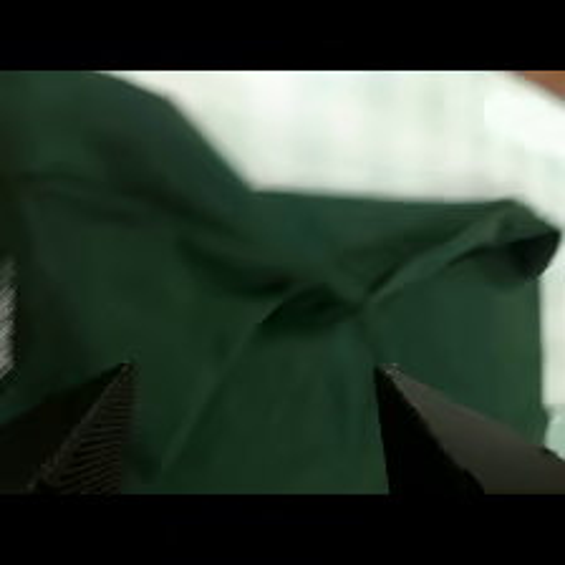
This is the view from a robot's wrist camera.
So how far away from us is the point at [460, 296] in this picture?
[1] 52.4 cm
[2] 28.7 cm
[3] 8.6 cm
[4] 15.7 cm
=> 1
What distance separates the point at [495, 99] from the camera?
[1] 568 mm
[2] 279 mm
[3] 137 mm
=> 1
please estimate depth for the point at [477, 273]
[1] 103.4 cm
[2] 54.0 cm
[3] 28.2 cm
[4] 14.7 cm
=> 2
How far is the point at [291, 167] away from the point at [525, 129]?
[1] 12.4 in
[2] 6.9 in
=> 1
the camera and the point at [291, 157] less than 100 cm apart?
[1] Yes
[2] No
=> 1
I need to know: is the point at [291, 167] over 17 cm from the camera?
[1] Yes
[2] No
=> 1
